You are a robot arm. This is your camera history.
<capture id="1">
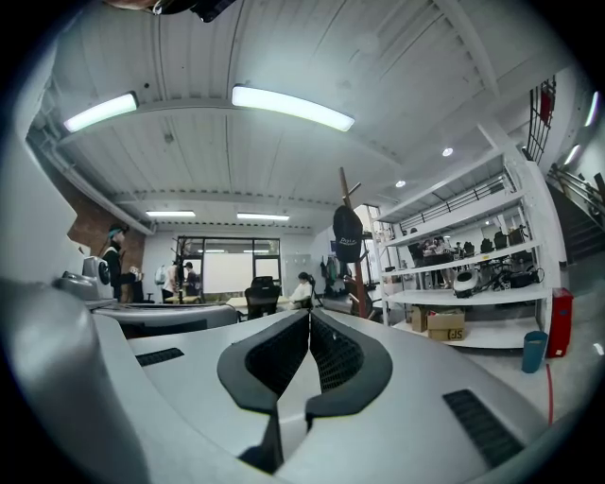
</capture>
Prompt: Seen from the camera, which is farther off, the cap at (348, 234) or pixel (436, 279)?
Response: pixel (436, 279)

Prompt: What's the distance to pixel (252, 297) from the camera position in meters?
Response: 1.65 m

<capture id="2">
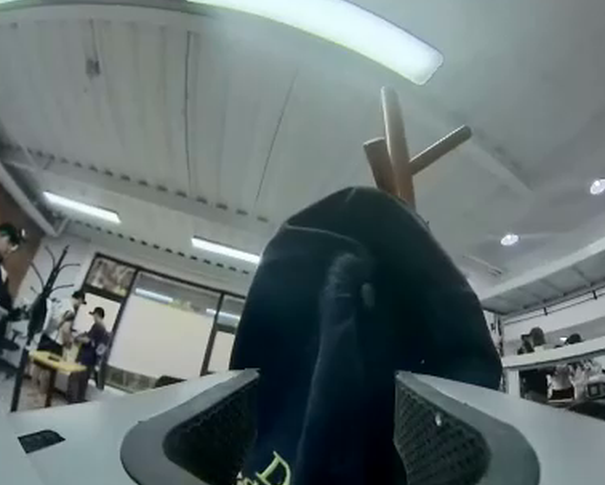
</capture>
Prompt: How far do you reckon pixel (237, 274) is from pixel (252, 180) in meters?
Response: 2.38 m

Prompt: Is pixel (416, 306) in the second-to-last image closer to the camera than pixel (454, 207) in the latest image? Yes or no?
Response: yes

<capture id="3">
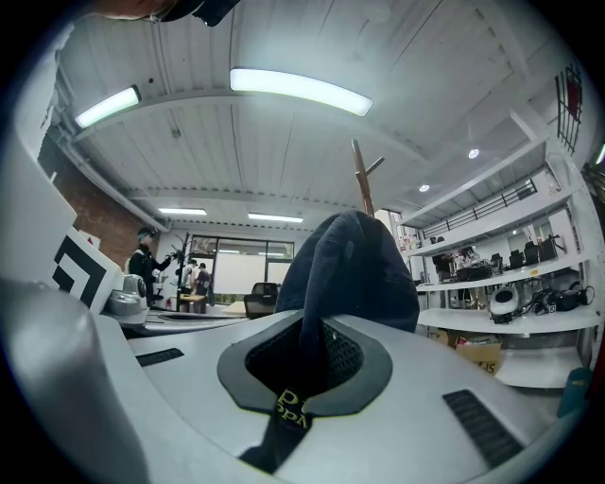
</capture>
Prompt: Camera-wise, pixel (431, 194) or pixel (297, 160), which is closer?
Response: pixel (297, 160)

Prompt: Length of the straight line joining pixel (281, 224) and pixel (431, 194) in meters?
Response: 4.22 m

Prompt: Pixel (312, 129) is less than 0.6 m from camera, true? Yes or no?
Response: no

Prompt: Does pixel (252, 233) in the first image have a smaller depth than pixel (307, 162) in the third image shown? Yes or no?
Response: no

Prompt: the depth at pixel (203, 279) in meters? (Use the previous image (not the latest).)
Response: 3.96 m

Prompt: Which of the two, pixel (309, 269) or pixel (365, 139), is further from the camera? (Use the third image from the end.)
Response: pixel (309, 269)

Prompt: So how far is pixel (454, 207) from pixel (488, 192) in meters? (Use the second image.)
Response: 0.34 m

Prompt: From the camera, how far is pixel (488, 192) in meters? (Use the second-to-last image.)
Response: 1.73 m

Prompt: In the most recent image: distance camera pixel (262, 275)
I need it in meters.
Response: 4.16 m

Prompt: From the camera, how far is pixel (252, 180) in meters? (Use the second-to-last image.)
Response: 2.15 m

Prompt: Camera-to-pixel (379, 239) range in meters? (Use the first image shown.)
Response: 1.90 m

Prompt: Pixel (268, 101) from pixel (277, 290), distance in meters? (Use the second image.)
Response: 1.67 m

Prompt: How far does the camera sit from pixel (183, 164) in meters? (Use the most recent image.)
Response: 1.69 m

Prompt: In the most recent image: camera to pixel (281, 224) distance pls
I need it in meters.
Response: 4.16 m

